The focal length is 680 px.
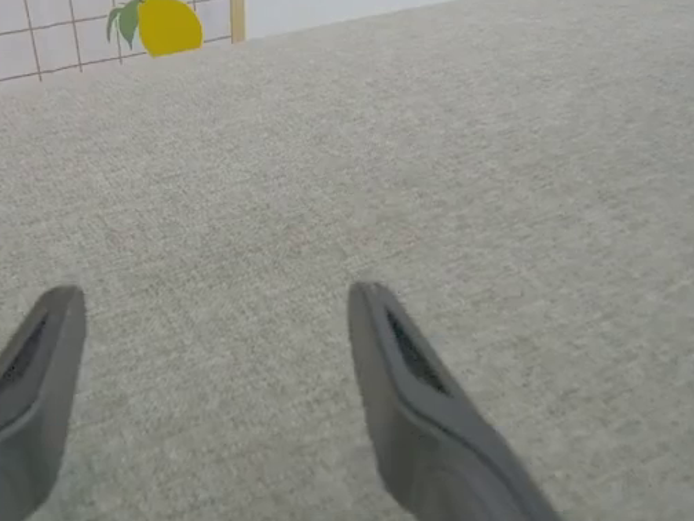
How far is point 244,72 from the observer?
0.282 m

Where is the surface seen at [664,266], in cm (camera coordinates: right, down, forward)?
(7.1, 0.1, 17.4)

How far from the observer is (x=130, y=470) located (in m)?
0.112

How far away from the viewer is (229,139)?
0.226m

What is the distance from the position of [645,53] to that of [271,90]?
0.518 feet

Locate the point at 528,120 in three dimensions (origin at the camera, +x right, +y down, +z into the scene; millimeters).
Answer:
(59, -47, 244)

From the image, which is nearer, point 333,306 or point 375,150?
point 333,306

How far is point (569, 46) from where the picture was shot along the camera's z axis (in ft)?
1.047

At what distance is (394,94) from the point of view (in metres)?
0.262

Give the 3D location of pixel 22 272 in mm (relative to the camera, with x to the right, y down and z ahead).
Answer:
(-80, 3, 157)

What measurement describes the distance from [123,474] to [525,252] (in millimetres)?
108

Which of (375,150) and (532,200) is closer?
(532,200)

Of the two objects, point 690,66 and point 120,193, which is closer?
point 120,193

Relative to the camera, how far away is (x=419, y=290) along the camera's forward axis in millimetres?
158

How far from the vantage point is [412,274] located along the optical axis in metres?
0.164

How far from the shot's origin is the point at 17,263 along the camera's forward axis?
15.9cm

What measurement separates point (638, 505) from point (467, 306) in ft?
0.169

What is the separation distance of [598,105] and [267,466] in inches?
7.73

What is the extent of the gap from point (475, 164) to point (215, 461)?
0.132m

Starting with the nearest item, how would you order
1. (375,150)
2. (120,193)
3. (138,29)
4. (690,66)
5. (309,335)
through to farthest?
1. (309,335)
2. (120,193)
3. (375,150)
4. (690,66)
5. (138,29)

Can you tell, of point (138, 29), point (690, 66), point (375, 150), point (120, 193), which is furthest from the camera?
point (138, 29)

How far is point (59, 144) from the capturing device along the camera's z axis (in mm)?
219

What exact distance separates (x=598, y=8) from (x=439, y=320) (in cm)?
28.3
